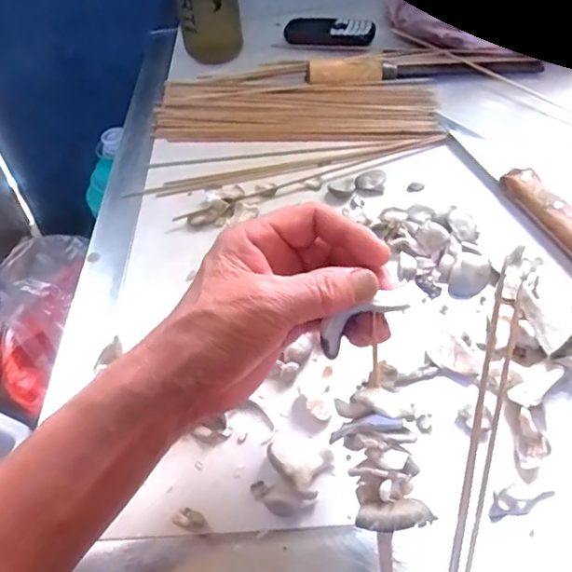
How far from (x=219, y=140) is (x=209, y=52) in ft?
0.548

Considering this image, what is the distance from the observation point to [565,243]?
429 millimetres

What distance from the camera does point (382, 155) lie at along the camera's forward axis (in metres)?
0.539

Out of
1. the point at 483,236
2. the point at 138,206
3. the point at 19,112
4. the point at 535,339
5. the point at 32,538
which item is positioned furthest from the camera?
the point at 19,112

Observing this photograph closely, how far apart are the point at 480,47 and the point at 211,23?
0.310 metres

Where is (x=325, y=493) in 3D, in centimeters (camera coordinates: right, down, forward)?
(2.3, 12.2, 32.8)

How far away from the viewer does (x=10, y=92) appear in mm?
1017

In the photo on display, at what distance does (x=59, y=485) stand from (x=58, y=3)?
2.851 ft

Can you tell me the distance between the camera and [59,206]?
111.4 cm

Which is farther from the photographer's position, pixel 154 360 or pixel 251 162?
pixel 251 162

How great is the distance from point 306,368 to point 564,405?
0.551 feet

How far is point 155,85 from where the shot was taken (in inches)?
26.07

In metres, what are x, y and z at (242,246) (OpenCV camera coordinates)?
(-0.022, -0.020, 0.279)

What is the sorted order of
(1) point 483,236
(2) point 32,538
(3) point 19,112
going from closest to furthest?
(2) point 32,538
(1) point 483,236
(3) point 19,112

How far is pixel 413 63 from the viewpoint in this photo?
628 millimetres

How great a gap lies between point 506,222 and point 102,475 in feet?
1.212

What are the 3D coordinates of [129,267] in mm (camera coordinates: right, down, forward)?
(-131, -15, 467)

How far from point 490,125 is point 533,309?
0.259 metres

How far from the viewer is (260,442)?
351 millimetres

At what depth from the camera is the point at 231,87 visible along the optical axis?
61.6 centimetres

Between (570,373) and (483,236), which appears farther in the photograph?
(483,236)

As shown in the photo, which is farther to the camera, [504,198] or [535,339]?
[504,198]

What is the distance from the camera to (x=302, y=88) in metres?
0.606
